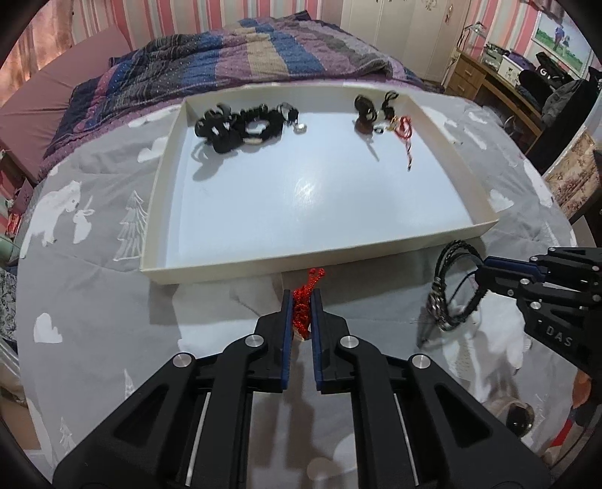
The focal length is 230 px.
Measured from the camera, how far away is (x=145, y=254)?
0.139 metres

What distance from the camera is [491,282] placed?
12.9 centimetres

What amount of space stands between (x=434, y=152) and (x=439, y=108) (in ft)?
0.588

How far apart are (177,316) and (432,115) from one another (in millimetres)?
457

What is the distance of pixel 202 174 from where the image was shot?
21.6 cm

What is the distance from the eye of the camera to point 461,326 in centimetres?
16.1

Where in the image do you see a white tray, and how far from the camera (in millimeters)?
(210, 269), 144 millimeters

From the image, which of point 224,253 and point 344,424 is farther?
point 224,253

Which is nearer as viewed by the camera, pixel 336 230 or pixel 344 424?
pixel 344 424

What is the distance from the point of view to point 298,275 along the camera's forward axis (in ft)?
0.575

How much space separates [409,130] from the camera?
0.875 feet

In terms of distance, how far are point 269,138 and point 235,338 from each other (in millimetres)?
207

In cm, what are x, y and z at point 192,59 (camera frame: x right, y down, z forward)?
(-62.0, -103.6, 92.2)

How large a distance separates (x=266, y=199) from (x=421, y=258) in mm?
150

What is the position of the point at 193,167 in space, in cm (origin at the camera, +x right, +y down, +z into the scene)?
(-11.4, -7.7, 22.0)

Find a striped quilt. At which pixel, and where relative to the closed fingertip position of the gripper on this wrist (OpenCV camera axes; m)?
[240,56], offset (-0.304, -0.967, 0.755)

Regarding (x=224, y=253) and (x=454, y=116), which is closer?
(x=224, y=253)

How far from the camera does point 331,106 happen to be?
0.276 meters

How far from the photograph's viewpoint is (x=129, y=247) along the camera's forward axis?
174mm

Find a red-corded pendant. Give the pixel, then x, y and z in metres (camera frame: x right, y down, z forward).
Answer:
(302, 296), at (0.001, 0.030, 0.121)

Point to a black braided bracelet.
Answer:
(449,287)

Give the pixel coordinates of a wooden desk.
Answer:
[500, 87]
